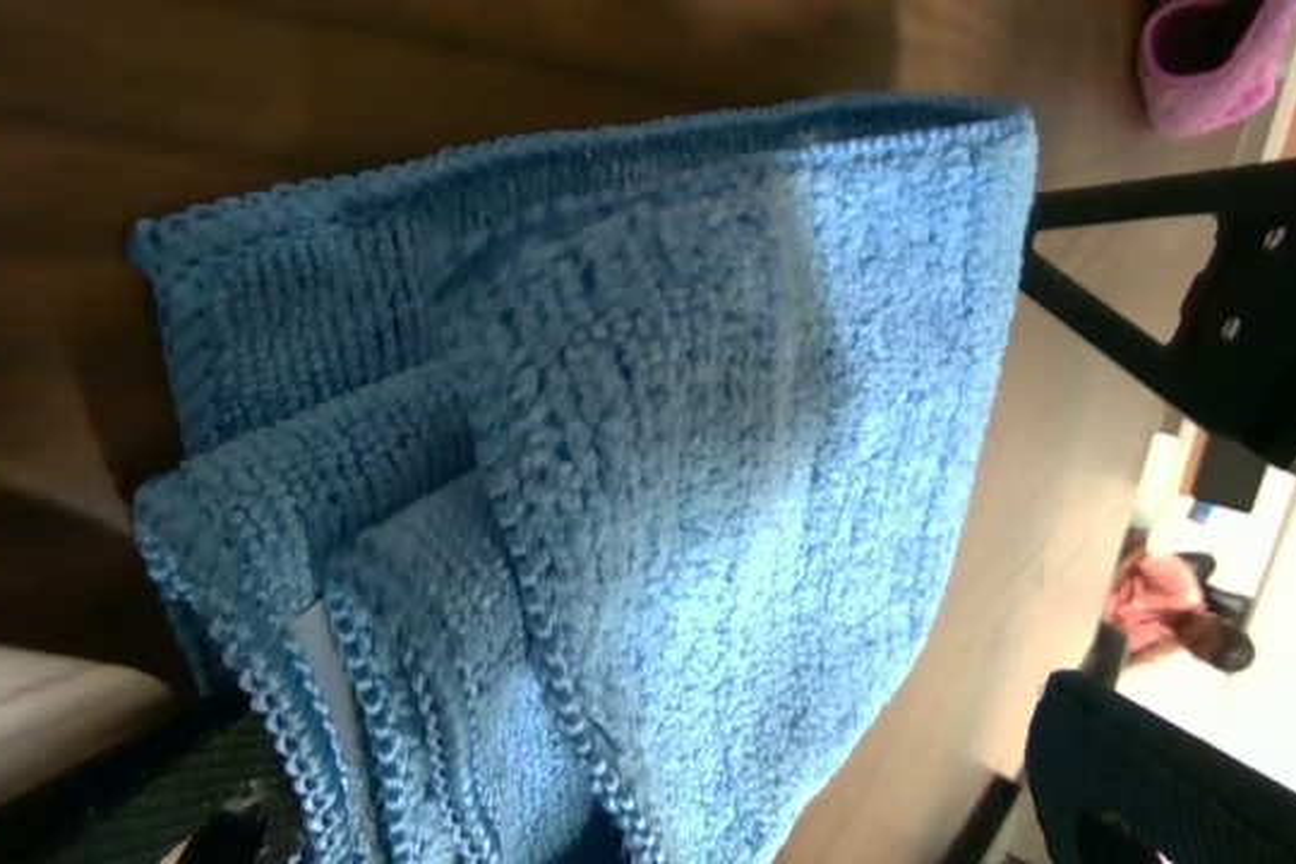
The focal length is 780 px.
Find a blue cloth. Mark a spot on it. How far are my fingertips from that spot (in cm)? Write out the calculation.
Where the fingertips would meet: at (656, 709), depth: about 9.5 cm
Blue cloth: at (582, 363), depth: about 8.4 cm
Forward = object depth - fingertip depth = 8.4 - 9.5 = -1.1 cm
Right of the fingertips: about -0.8 cm
Down from the fingertips: about -4.1 cm
Straight-line distance = sqrt(forward^2 + right^2 + down^2) = sqrt((-1.1)^2 + (-0.8)^2 + (-4.1)^2) = 4.3 cm
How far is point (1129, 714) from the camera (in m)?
0.078
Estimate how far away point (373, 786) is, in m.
0.085
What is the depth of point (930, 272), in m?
0.127
